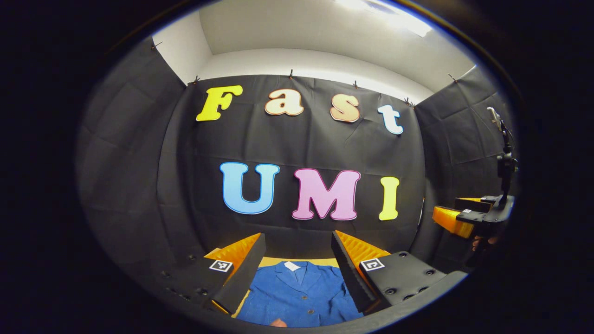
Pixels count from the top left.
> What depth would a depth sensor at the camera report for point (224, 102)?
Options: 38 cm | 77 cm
77 cm
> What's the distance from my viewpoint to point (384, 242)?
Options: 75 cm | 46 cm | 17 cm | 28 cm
75 cm
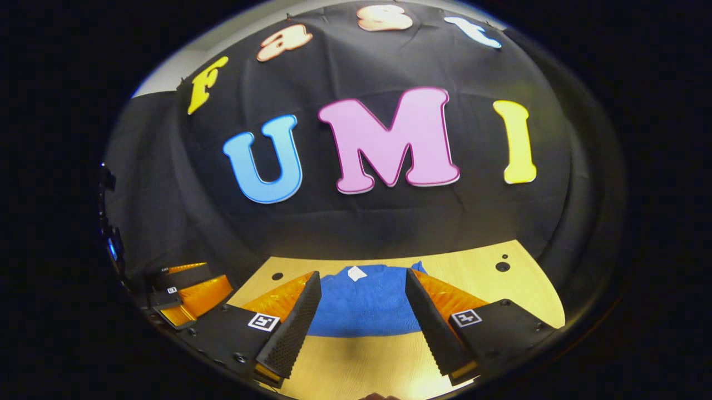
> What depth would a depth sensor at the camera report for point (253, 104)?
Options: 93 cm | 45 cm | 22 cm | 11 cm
45 cm
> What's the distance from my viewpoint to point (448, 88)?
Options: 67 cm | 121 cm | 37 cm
37 cm
